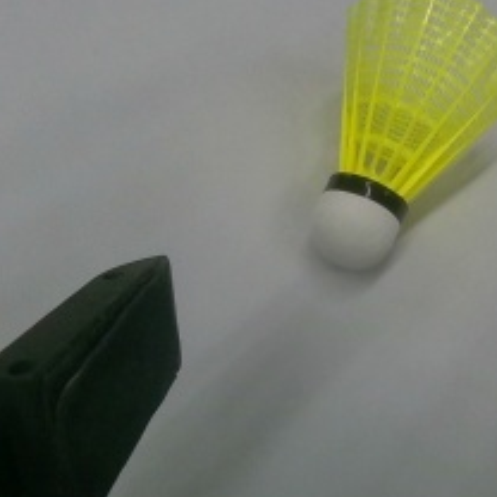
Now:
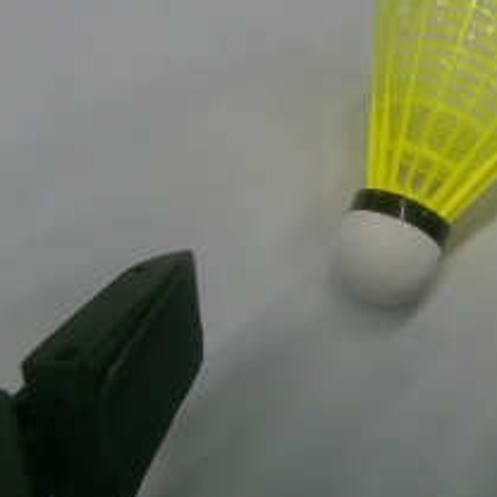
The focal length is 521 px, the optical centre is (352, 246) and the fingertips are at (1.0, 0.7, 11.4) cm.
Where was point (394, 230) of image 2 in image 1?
[361, 206]
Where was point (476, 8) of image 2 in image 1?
[427, 25]
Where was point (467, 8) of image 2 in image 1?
[420, 24]
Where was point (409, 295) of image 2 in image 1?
[374, 261]
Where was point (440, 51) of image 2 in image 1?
[399, 59]
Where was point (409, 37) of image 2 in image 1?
[373, 47]
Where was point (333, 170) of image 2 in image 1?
[310, 158]
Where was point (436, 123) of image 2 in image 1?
[395, 118]
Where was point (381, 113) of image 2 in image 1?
[350, 110]
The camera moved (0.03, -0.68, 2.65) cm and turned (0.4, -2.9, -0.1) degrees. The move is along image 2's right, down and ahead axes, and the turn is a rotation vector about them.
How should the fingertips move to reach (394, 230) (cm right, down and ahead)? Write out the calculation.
In image 1: (361, 206)
Lens distortion: small
With the camera's turn undone = (361, 206) rotated by (-0.4, 2.9, 0.1) degrees = (387, 210)
Disparity in y = 210 - 230 = -20 px
Pixels from centre = 210 - 246 = -36 px
Depth = (focal length · move down - pixels from centre · move ahead) / disparity = (521 · (-0.68) - (-36) · 2.65) / (-20) = (-354.28 - (-95.4)) / (-20) = -258.88 / (-20) = 12.9 cm
Right of the camera = (x - centre x) · depth / focal length = (394 - 352) · 12.9 / 521 = 1.0 cm
Down from the camera = (y - centre y) · depth / focal length = (230 - 246) · 12.9 / 521 = -0.4 cm
From the fingertips = (right, down, depth) - fingertips = (1.0, -0.4, 12.9) - (1.0, 0.7, 11.4) = (0.0, -1.1, 1.5) cm
Between the fingers? no
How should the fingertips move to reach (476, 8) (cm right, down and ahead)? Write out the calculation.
In image 1: (427, 25)
Lens distortion: small
With the camera's turn undone = (427, 25) rotated by (-0.4, 2.9, 0.1) degrees = (454, 28)
Disparity in x = 454 - 476 = -22 px
Pixels from centre = 454 - 352 = 102 px
Depth = (focal length · move right - pixels from centre · move ahead) / disparity = (521 · 0.03 - 102 · 2.65) / (-22) = (15.63 - 270.3) / (-22) = -254.67 / (-22) = 11.6 cm
Right of the camera = (x - centre x) · depth / focal length = (476 - 352) · 11.6 / 521 = 2.8 cm
Down from the camera = (y - centre y) · depth / focal length = (8 - 246) · 11.6 / 521 = -5.3 cm
From the fingertips = (right, down, depth) - fingertips = (2.8, -5.3, 11.6) - (1.0, 0.7, 11.4) = (1.8, -6.0, 0.2) cm
Between the fingers? no
